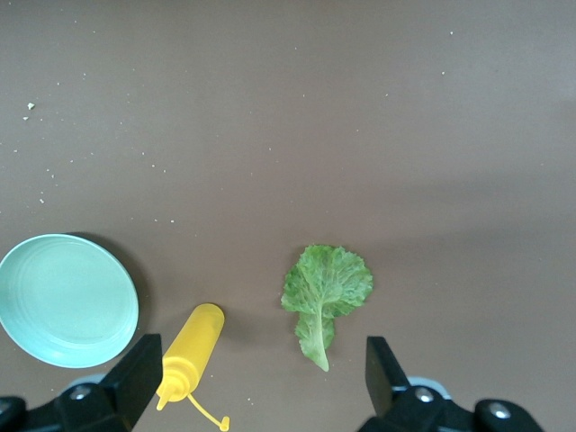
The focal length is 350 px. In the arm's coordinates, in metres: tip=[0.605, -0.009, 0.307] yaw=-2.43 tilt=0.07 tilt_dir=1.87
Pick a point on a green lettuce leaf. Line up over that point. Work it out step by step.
Green lettuce leaf: pixel (323, 290)
Spot straight below the gripper: (286, 221)
Error right in the image: about 0.049 m
Error up in the image: about -0.091 m
Image right, in the arm's axes = (cos(yaw), sin(yaw)) = (cos(-2.43), sin(-2.43)) = (-0.757, -0.653)
Image up, in the arm's axes = (-sin(yaw), cos(yaw)) = (0.653, -0.757)
Move = error right * image right + error up * image up = 0.049 * (-0.757, -0.653) + (-0.091) * (0.653, -0.757) = (-0.097, 0.037) m
Target = tip + move = (0.605, -0.009) + (-0.097, 0.037) = (0.508, 0.028) m
Distance to move = sqrt((-0.097)^2 + 0.037^2) = 0.104 m
Lined up already (within 0.02 m)? 0.104 >= 0.02, so no
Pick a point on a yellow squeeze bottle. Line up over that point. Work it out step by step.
Yellow squeeze bottle: pixel (191, 349)
Spot straight below the gripper: (286, 221)
Error right in the image: about -0.102 m
Error up in the image: about -0.122 m
Image right, in the arm's axes = (cos(yaw), sin(yaw)) = (cos(-2.43), sin(-2.43)) = (-0.757, -0.653)
Image up, in the arm's axes = (-sin(yaw), cos(yaw)) = (0.653, -0.757)
Move = error right * image right + error up * image up = -0.102 * (-0.757, -0.653) + (-0.122) * (0.653, -0.757) = (-0.002, 0.159) m
Target = tip + move = (0.605, -0.009) + (-0.002, 0.159) = (0.603, 0.150) m
Distance to move = sqrt((-0.002)^2 + 0.159^2) = 0.159 m
Lined up already (within 0.02 m)? 0.159 >= 0.02, so no
